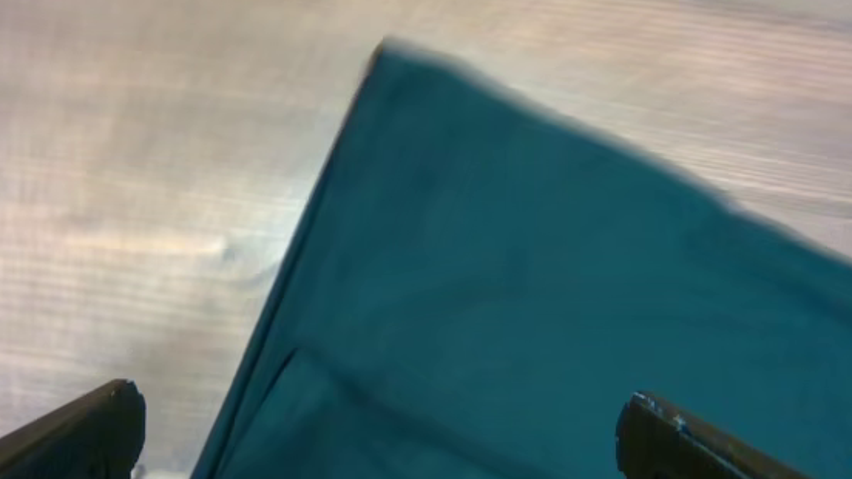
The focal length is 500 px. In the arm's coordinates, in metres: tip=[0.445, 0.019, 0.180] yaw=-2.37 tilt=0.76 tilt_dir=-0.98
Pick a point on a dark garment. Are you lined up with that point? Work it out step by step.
Dark garment: pixel (522, 278)
Where the gripper would land, going straight down: (323, 388)
Gap right in the image ≈ 0.116 m
Gap up in the image ≈ 0.065 m
Image right, in the arm's axes = (cos(yaw), sin(yaw)) = (cos(-2.37), sin(-2.37)) = (-0.717, -0.697)
Image up, in the arm's axes = (-sin(yaw), cos(yaw)) = (0.697, -0.717)
Move = gap right × image right + gap up × image up = 0.116 × (-0.717, -0.697) + 0.065 × (0.697, -0.717) = (-0.038, -0.127) m
New position = tip + move = (0.445, 0.019) + (-0.038, -0.127) = (0.407, -0.108) m
Distance to move = √((-0.038)² + (-0.127)²) = 0.133 m
Lined up (within 0.02 m)? 0.133 ≥ 0.02, so no
